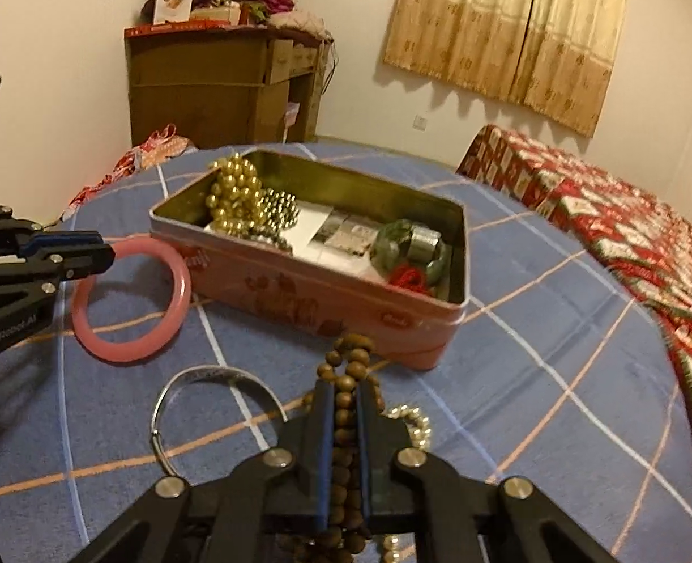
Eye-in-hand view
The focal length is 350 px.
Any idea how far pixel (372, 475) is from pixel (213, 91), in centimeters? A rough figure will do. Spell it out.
one hundred thirty-two centimetres

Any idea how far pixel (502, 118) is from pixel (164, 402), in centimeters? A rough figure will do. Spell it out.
two hundred forty-eight centimetres

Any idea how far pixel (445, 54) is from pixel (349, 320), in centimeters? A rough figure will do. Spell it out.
two hundred twenty-three centimetres

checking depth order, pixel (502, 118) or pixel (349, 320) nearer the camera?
pixel (349, 320)

